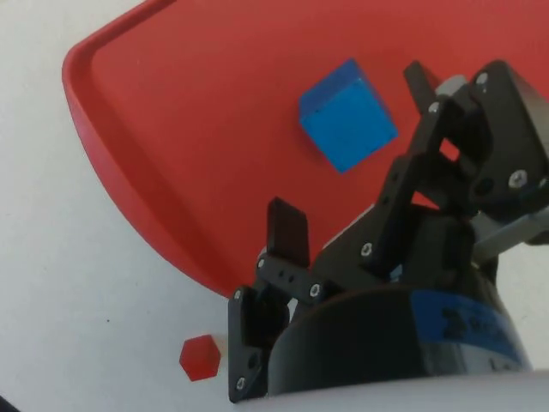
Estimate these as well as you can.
What's the distance from my viewpoint to the red tray @ (198, 130)? I need it in inches. Leave out the unit.
Answer:
16.1
Point to the small red block, then give the depth in inches.
Answer:
(198, 357), 20.0 inches
Estimate how far from the lens the surface at (250, 197) is. I need it in inches. Leave out the unit.
Answer:
17.2
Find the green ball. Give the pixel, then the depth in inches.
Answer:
no green ball in view
Give the pixel coordinates of a large blue block.
Answer:
(346, 115)
